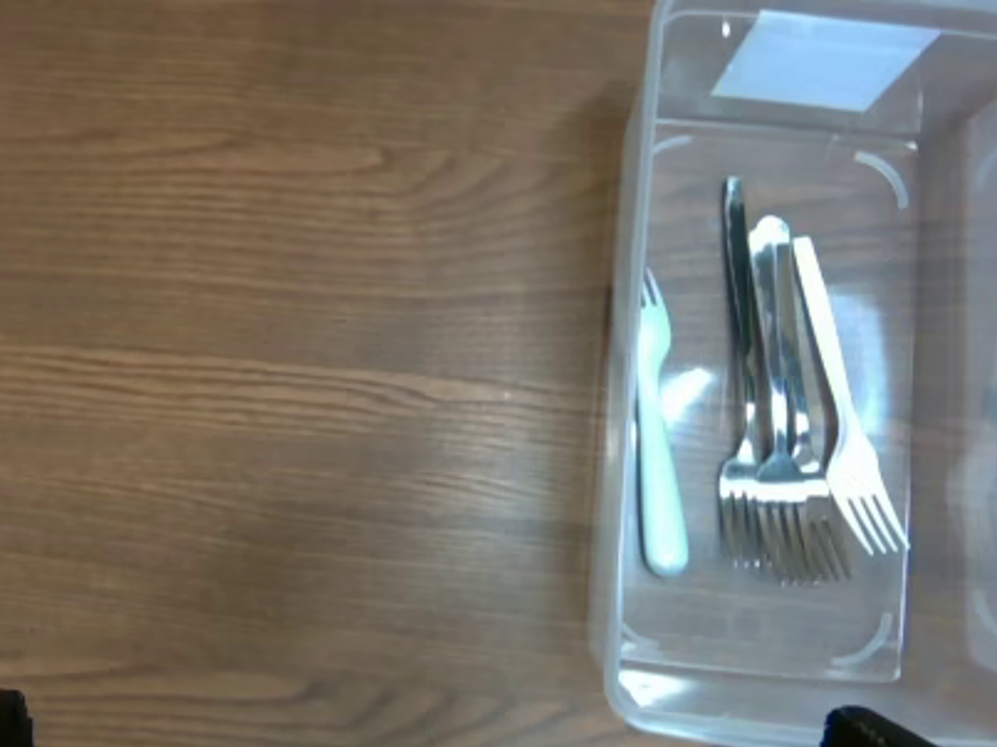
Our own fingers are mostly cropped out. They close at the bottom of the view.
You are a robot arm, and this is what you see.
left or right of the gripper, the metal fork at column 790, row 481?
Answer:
It's right for the metal fork at column 790, row 481.
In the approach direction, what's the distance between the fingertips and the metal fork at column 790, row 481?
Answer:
Around 28.7 cm to go.
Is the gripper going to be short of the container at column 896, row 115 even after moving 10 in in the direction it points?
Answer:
yes
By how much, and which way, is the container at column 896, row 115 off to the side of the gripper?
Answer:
For the container at column 896, row 115: 24.2 cm to the right.
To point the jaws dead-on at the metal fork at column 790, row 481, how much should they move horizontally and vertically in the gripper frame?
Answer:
To center the metal fork at column 790, row 481 on the tool axis, the gripper moves 18.3 cm to the right and 12.2 cm down.
